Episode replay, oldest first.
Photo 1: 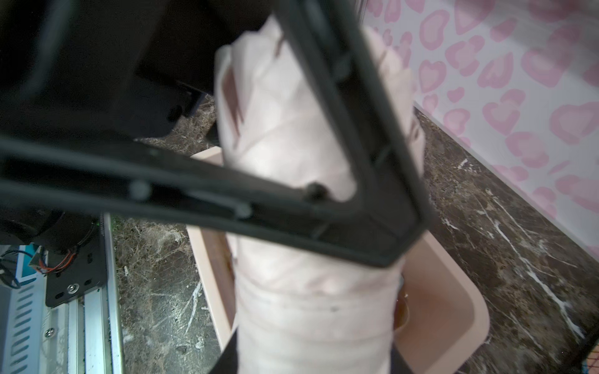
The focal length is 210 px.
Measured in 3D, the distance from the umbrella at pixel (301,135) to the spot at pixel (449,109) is 24 inches.
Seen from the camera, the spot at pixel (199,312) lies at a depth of 12 inches.
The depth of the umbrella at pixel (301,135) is 2 inches.
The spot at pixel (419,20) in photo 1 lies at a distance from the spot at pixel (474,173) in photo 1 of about 14 inches.
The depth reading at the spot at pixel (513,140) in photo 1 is 17 inches.
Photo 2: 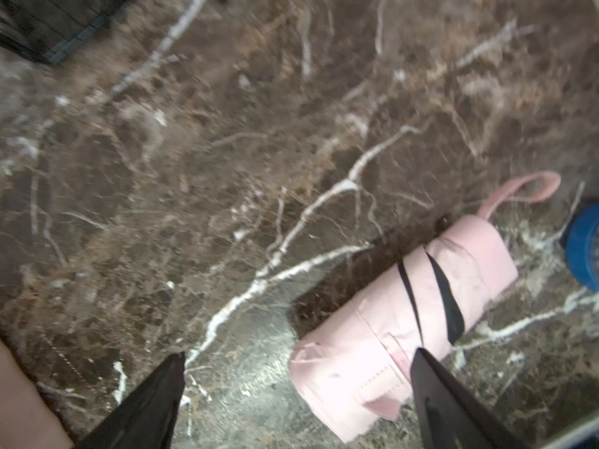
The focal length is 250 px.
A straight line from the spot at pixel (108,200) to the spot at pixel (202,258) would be 3 inches long.
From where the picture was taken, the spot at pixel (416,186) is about 8 inches away.
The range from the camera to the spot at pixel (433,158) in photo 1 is 18 inches.
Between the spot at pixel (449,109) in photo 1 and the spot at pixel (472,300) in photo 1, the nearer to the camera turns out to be the spot at pixel (472,300) in photo 1.
